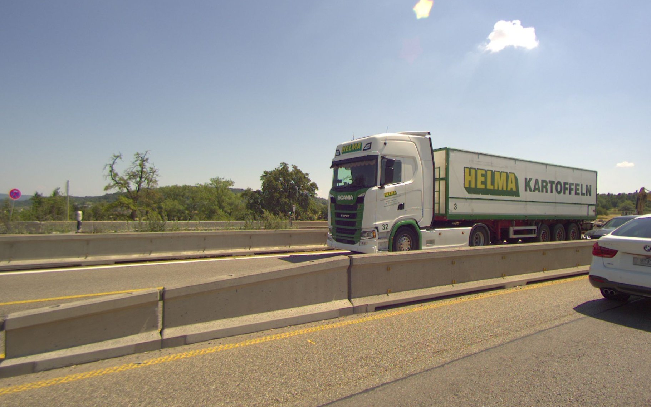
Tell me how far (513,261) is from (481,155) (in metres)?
6.65

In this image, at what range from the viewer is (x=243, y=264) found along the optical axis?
31.8ft

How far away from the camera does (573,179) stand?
16.6m

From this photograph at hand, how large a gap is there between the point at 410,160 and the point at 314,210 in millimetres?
53964

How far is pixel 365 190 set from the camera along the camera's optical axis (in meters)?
11.0

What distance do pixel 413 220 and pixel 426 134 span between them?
2.80 metres

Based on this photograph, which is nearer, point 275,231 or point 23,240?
point 23,240

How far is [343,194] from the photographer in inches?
479

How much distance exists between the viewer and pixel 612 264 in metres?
4.47

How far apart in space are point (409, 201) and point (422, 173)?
3.48ft

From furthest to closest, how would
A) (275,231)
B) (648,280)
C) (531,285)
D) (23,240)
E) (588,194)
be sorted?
(588,194)
(275,231)
(23,240)
(531,285)
(648,280)

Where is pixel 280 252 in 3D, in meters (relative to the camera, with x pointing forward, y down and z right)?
(12.41, 1.65, -1.59)

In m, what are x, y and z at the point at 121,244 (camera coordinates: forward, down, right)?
(9.74, 1.08, -5.61)

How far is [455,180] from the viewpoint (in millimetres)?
12148

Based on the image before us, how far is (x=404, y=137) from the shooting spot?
10.9 metres

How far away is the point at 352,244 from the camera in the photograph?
11.4 m

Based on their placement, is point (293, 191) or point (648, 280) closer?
point (648, 280)

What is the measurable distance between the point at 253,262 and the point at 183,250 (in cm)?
224

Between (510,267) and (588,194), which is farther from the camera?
(588,194)

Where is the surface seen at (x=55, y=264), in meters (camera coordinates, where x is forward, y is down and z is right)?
(8.85, 1.46, -6.73)

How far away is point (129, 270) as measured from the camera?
28.5ft

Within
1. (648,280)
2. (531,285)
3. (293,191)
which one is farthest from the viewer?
(293,191)

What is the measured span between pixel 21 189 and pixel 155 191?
19.0 m
